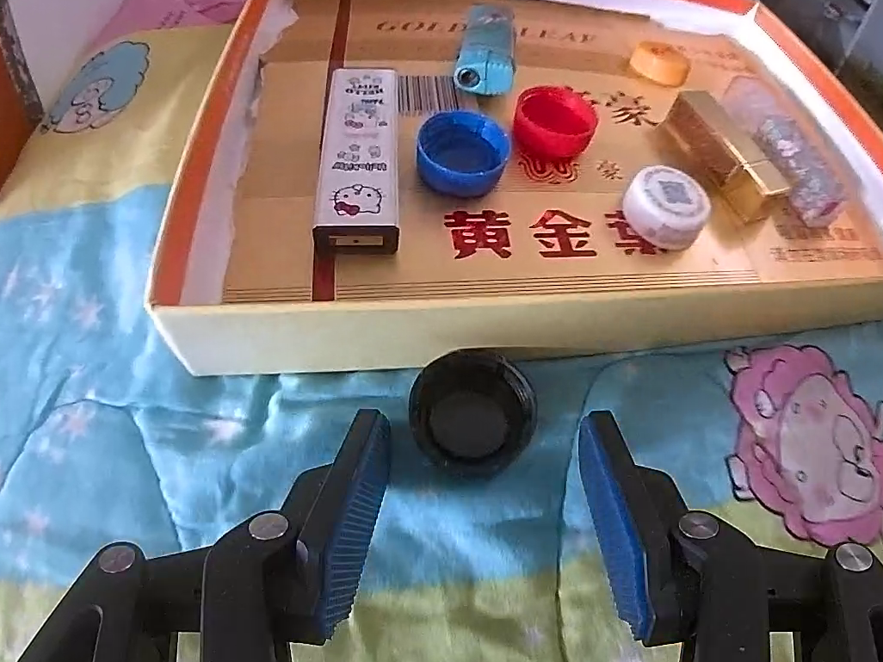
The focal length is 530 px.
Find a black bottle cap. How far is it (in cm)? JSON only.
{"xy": [473, 424], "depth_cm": 12.1}
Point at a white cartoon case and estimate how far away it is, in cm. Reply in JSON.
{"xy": [361, 153], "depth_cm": 15.6}
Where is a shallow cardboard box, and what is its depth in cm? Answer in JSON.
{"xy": [499, 330], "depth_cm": 12.1}
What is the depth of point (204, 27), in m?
0.219
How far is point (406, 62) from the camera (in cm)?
20.4
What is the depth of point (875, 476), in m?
0.134
